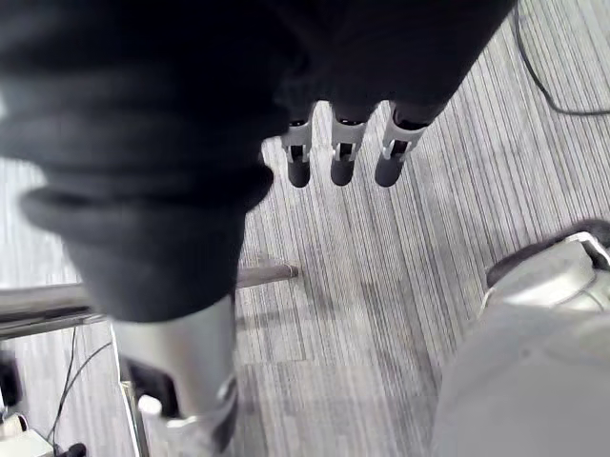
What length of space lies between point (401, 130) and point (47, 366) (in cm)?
146.5

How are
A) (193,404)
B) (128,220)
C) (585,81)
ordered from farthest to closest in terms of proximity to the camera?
(585,81), (193,404), (128,220)

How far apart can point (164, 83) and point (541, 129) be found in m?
0.618

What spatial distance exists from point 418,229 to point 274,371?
0.432m

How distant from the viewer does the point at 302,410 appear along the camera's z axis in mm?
610

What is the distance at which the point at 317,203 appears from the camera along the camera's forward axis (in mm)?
619

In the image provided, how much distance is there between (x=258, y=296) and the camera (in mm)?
669

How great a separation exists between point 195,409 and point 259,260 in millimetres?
586

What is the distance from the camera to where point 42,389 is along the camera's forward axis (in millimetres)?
1086

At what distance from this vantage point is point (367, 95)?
76mm

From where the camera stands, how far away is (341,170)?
18.8 cm

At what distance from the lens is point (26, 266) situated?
1056 mm

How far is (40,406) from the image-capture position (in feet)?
3.592

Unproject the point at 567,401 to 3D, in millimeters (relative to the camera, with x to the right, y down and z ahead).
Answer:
(148, 89, 154)

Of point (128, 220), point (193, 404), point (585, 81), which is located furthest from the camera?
point (585, 81)

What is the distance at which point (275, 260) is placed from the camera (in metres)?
0.655

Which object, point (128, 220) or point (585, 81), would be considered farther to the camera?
point (585, 81)

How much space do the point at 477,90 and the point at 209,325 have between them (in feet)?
2.029

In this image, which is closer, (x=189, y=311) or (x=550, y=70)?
(x=189, y=311)

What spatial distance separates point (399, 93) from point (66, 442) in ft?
4.836

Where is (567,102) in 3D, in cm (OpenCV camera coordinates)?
(43.4, -22.1, 45.5)

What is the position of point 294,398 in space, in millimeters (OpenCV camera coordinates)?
(-8, 342, 619)
